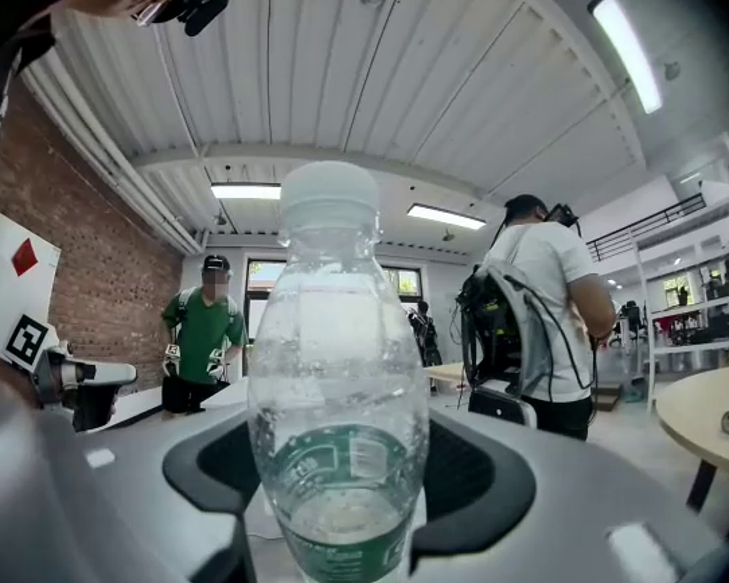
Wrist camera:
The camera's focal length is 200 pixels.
[INFO] the surface at (210,190) vs the surface at (206,151) farther: The surface at (210,190)
[INFO] the surface at (363,162) camera depth: 1.80m
[INFO] the surface at (464,218) range from camera: 2.40m
[INFO] camera-to-surface at (194,206) distance: 2.14m
